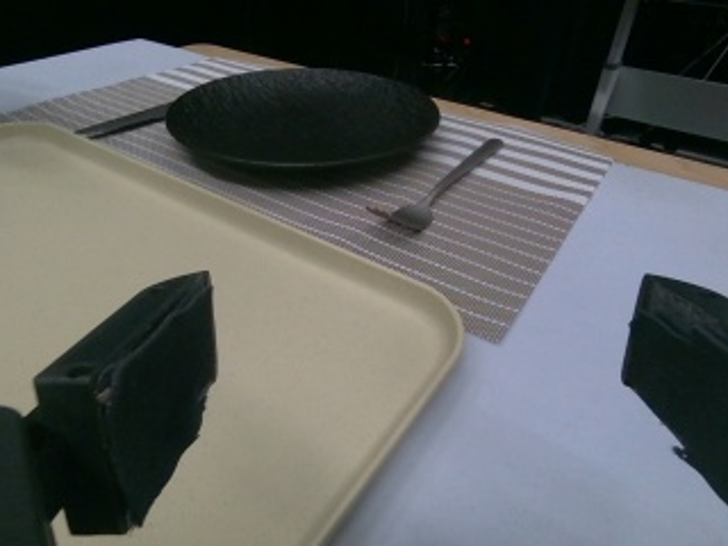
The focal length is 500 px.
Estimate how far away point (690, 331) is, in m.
0.076
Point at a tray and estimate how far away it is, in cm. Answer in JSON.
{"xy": [39, 224], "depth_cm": 28.0}
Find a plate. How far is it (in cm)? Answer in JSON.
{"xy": [292, 119], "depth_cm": 40.3}
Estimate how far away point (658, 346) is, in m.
0.083
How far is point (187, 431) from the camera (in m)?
0.081
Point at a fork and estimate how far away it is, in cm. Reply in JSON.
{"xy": [412, 217], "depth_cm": 29.9}
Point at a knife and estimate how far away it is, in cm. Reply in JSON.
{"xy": [149, 117], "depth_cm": 41.5}
